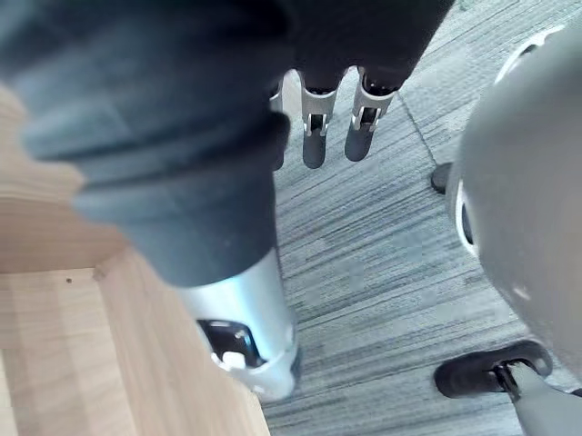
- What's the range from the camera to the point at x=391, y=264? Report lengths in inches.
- 22.3 inches
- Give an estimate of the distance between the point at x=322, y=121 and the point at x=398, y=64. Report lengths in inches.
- 3.3 inches
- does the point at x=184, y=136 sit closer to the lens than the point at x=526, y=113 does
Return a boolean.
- True
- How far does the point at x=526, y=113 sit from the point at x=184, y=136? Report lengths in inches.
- 5.6 inches
